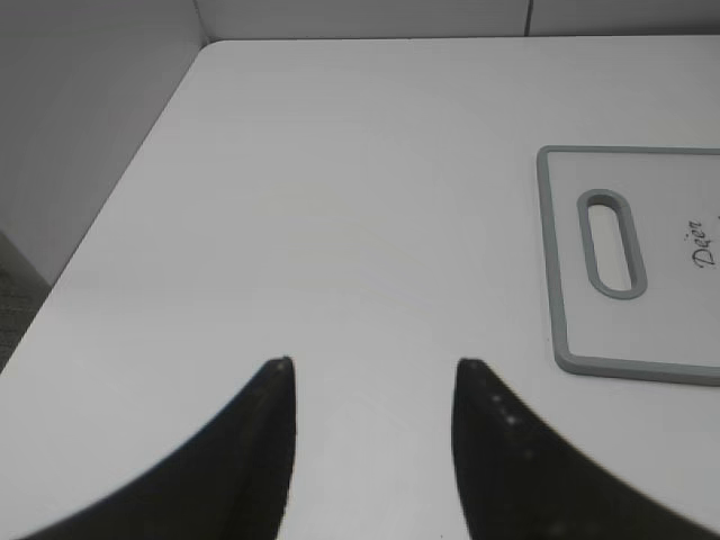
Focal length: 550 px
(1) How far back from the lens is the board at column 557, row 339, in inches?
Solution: about 14.6 inches
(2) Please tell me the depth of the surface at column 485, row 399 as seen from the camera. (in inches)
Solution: about 3.8 inches
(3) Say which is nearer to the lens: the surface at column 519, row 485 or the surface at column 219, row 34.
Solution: the surface at column 519, row 485
